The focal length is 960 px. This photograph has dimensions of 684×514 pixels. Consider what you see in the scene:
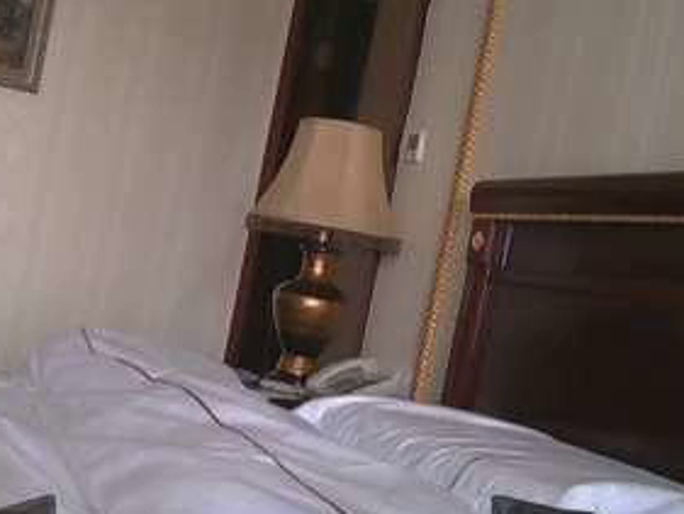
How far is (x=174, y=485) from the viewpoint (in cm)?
80.7

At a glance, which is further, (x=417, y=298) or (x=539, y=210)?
(x=417, y=298)

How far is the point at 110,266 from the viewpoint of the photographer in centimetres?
368.6

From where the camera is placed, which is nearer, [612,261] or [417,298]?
[612,261]

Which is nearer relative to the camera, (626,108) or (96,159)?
(626,108)

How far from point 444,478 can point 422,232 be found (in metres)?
1.184

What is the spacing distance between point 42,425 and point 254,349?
252.7 centimetres

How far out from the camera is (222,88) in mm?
3843

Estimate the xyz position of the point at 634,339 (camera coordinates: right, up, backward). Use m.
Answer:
(0.519, -0.152, -1.779)

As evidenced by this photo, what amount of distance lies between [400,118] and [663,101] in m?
1.064

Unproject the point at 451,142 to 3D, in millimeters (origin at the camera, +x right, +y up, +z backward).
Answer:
(280, 298, -2580)

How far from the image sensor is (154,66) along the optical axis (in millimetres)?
3722

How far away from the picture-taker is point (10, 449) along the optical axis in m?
1.099

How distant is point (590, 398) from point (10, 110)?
2.509 m

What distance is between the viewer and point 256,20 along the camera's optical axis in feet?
12.756

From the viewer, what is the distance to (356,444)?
5.764 ft

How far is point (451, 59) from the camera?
104.70 inches

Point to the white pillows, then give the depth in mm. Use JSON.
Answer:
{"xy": [534, 473], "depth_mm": 1423}
